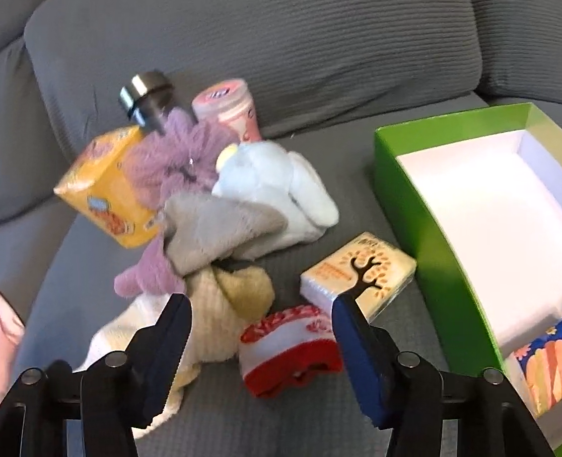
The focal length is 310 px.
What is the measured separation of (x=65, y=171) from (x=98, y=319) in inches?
13.18

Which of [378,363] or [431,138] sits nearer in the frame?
[378,363]

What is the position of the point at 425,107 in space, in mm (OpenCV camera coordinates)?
(201, -163, 366)

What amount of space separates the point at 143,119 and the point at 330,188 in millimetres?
222

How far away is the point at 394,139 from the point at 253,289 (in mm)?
167

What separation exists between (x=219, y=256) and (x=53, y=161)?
45.6 centimetres

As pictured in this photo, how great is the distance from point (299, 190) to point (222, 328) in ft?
0.380

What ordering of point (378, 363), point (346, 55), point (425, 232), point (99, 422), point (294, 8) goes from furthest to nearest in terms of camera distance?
point (346, 55)
point (294, 8)
point (425, 232)
point (378, 363)
point (99, 422)

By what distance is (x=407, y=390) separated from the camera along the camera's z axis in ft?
0.220

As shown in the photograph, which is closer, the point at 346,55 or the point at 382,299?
the point at 382,299

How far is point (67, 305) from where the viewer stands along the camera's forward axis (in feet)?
1.016

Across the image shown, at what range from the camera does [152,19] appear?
286 mm

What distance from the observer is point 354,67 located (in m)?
0.319

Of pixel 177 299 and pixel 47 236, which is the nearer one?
pixel 177 299

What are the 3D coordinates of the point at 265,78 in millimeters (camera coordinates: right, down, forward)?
(-16, -173, 324)

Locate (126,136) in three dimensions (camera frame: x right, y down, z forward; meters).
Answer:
(-0.165, -0.099, 0.289)

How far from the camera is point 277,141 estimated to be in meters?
0.385

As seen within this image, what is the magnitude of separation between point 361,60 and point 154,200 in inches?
11.11

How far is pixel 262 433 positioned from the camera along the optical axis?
0.583ft

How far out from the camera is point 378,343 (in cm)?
8.5

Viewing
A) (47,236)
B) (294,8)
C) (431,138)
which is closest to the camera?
(431,138)

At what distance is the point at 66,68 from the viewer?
32.2 cm

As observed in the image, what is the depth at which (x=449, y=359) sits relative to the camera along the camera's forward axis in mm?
173
